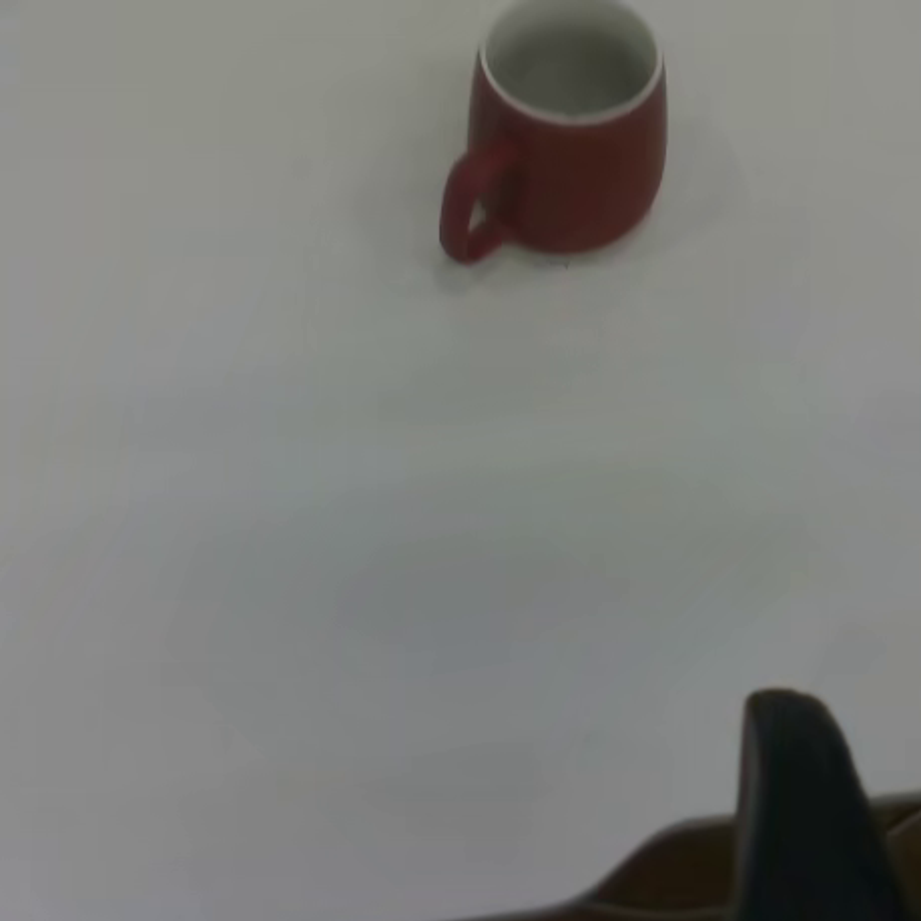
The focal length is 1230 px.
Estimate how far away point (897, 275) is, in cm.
58.1
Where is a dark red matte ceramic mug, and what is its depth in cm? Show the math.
Position in the image: (562, 165)
Edge pixels: (470, 131), (665, 131)
Apparent size = 665 - 470 = 195 px
Physical size ≈ 8.6 cm
Distance from the camera = focal length * physical size / apparent size = 1230 * 8.6 / 195 = 54.2 cm
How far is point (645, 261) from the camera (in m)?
0.581
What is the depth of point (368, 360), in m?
0.553
